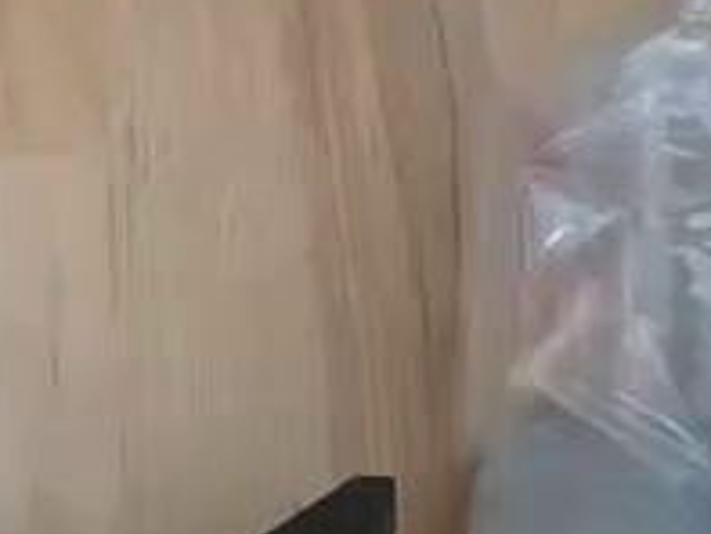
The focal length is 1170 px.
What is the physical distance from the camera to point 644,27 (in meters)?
0.152

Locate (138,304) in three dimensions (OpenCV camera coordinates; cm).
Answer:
(-2.1, 0.4, 12.4)

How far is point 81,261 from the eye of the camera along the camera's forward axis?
123 mm

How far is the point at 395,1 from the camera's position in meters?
0.143

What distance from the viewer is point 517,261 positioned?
136 mm

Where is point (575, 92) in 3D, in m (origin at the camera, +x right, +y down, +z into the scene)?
(0.028, -0.022, 0.145)

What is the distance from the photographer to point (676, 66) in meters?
0.144

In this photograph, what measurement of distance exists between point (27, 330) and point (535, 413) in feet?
0.174

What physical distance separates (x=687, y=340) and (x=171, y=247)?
0.057m

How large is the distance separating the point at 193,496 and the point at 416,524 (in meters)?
0.023

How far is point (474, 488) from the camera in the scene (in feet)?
0.414

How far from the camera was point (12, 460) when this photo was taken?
0.380 feet

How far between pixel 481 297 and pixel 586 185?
19 mm

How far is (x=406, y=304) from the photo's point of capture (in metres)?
0.131
